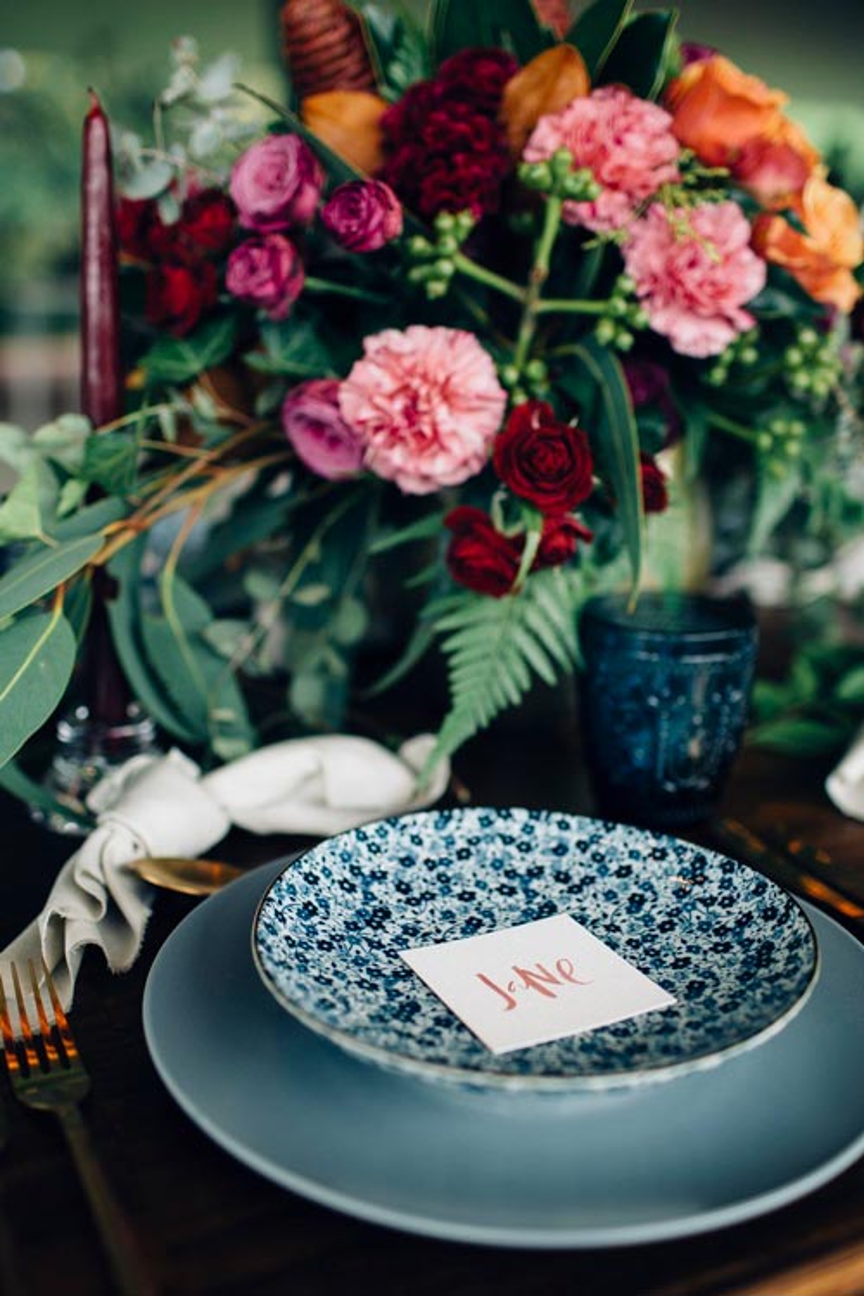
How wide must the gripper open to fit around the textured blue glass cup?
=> roughly 7 cm
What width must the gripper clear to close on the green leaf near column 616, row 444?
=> Around 2 cm across.
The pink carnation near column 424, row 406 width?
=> It measures about 7 cm.
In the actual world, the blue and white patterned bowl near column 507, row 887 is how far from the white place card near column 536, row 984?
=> About 7 cm.
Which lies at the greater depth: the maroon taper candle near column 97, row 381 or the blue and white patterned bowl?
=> The maroon taper candle is the more distant one.
